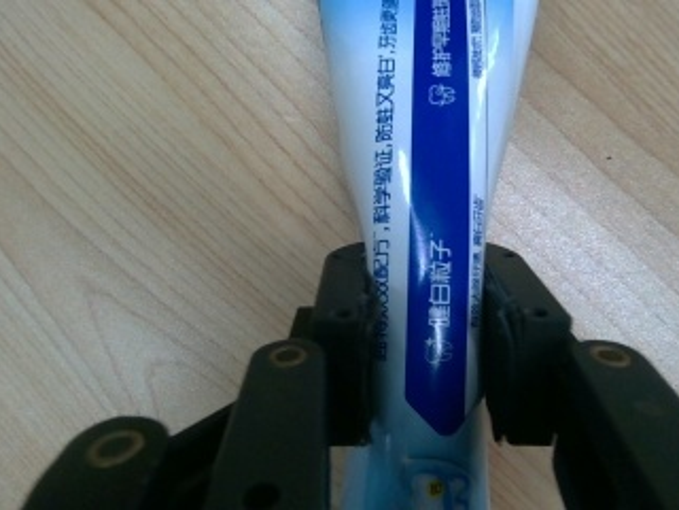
Calculate the distance from the tube seen at 429,200 to the surface at 669,292.
Answer: Close to 0.075 metres.
From the camera, how far is the tube seen at 429,200?
Answer: Around 0.083 metres.
Is it the surface at 41,243 or the surface at 484,43 that's closer to the camera?
Answer: Looks like the surface at 484,43.
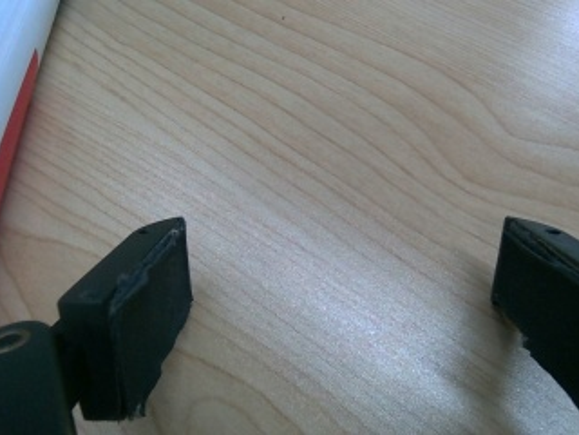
Calculate the distance from the surface at 245,96 to the surface at 386,140.
Answer: Close to 0.051 metres.
From the camera, how far is the surface at 572,64?
Answer: Around 0.140 metres.
Is it the surface at 398,383 or the surface at 386,140 that's closer to the camera?
Answer: Looks like the surface at 398,383.
